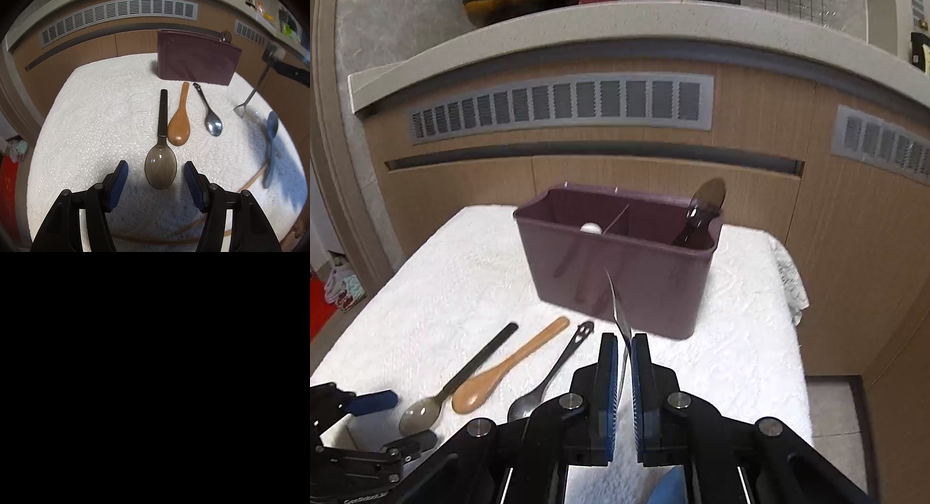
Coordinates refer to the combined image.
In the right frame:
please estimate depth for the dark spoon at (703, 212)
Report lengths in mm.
261 mm
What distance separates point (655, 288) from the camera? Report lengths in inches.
9.8 in
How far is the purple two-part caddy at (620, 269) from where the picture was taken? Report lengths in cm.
25.0 cm
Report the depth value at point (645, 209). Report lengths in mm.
297 mm
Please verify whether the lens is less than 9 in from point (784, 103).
no
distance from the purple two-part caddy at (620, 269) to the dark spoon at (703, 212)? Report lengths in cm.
9.1 cm
